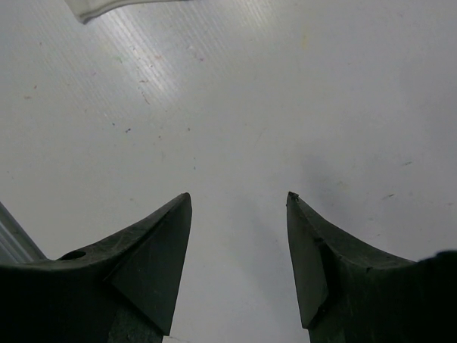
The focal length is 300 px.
Only counting the approach direction, the bundled tan sock is forward of the fingertip plane by 20.7 centimetres.
To be in line with the bundled tan sock, the fingertips should slide 14.3 centimetres to the left.
